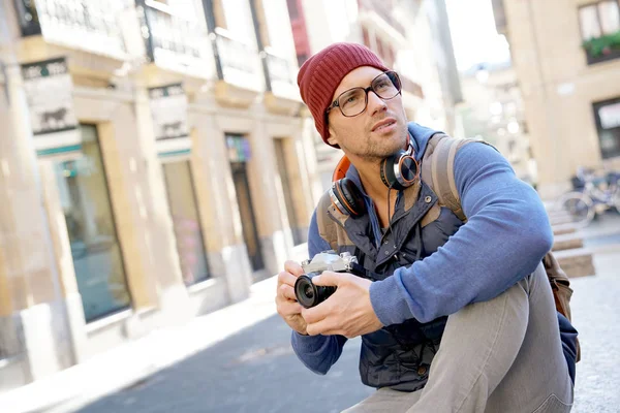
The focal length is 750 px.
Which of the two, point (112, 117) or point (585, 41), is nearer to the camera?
point (112, 117)

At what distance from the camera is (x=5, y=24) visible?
9.88 meters

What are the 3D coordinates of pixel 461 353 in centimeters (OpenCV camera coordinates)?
(36, 35, 179)

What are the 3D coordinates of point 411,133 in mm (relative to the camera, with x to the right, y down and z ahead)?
(328, -235, 2412)

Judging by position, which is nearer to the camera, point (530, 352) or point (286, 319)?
point (530, 352)

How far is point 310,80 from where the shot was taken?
2381mm

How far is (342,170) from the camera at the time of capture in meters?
2.70

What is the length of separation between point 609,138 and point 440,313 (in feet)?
76.4

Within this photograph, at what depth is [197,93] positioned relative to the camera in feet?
49.9

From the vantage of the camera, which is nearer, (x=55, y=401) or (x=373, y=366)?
(x=373, y=366)

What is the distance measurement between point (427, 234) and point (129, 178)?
1044cm

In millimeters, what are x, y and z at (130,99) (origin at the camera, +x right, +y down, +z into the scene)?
(-3000, -1790, 12531)

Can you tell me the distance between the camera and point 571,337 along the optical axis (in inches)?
84.2

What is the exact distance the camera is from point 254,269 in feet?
58.4

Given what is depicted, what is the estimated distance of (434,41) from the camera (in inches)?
2122

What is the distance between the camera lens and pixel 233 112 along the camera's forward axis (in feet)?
55.8

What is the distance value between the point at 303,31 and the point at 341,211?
79.9 feet

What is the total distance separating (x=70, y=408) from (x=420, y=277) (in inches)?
225

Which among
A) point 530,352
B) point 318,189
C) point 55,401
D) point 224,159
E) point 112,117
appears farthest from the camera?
point 318,189

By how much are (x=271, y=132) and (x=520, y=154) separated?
209ft

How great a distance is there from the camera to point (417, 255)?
214cm

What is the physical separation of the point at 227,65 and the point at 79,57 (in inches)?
237

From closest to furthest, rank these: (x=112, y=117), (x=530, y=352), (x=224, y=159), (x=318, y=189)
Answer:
(x=530, y=352) → (x=112, y=117) → (x=224, y=159) → (x=318, y=189)
